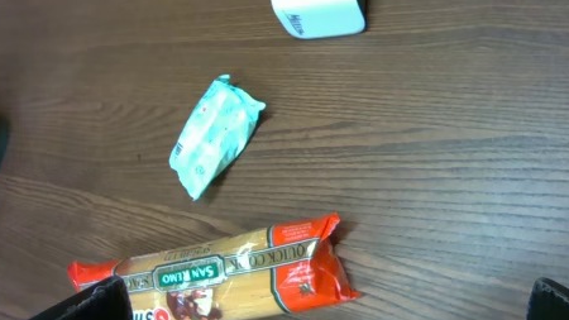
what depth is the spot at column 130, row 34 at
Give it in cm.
60.0
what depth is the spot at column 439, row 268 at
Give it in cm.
33.3
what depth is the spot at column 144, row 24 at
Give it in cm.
59.2
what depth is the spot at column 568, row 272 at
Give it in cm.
28.8
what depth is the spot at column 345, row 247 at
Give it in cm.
37.7
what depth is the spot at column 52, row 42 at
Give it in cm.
69.1
